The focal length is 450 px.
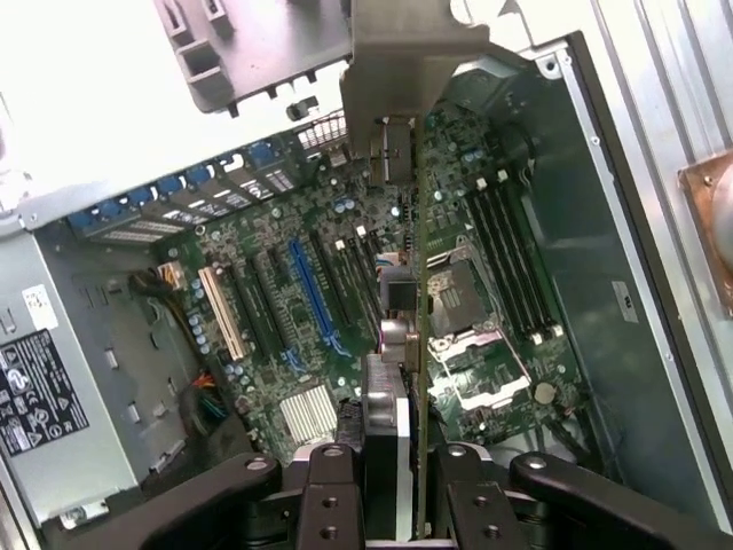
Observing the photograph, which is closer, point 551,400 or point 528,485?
point 528,485

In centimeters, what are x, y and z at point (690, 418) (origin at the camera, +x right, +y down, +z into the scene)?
(19.7, 8.4, 27.1)

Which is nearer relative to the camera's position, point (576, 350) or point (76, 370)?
point (76, 370)

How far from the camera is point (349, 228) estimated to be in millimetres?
409

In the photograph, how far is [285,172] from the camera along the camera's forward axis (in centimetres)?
32.8

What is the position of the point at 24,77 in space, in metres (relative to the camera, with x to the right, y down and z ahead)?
(-0.315, -0.187, 0.412)

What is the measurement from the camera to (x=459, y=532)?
7.6cm

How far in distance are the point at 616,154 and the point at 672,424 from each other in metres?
0.176

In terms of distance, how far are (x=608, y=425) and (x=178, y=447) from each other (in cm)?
36.6

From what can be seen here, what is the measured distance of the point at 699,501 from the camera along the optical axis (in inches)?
11.40

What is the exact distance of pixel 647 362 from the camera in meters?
0.291

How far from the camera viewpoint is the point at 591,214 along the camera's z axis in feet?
0.964

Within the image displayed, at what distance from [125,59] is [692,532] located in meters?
0.506

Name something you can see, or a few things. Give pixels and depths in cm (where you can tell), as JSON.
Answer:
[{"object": "gpu", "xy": [415, 287]}, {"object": "motherboard", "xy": [504, 390], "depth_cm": 37.0}]

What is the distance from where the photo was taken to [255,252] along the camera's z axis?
409 millimetres

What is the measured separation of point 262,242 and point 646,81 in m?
0.400

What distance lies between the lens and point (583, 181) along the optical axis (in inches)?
11.32

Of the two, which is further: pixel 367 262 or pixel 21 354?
pixel 367 262
